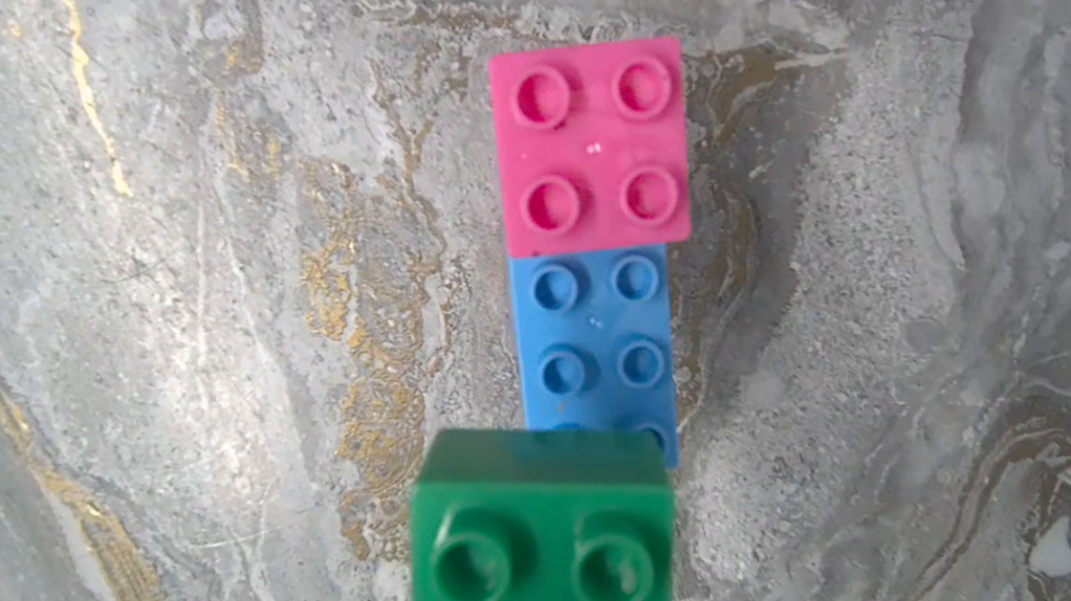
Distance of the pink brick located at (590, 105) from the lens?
0.115 metres
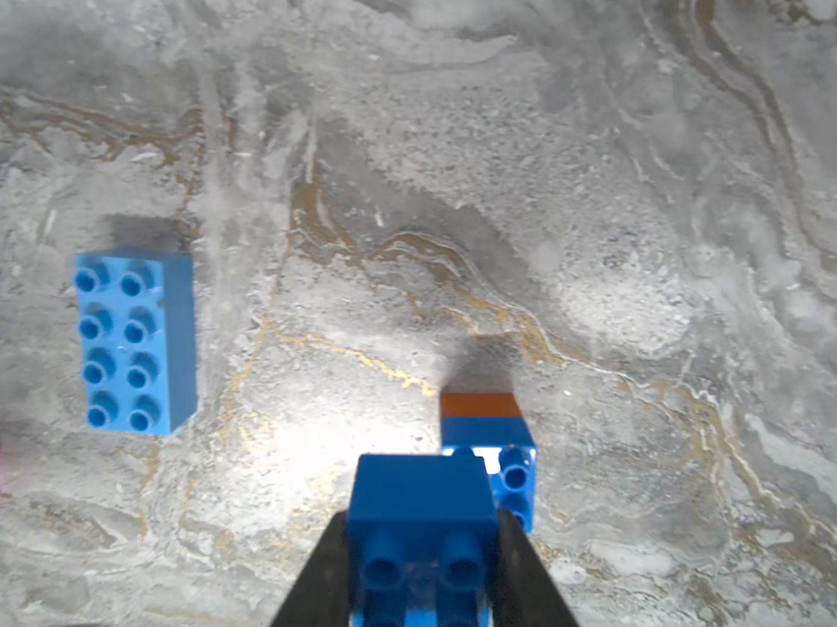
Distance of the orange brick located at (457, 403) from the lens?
0.162 metres
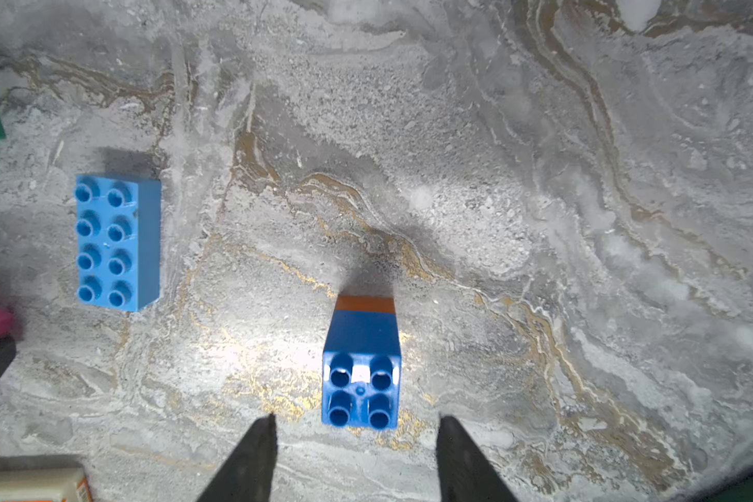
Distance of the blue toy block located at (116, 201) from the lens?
0.170 metres
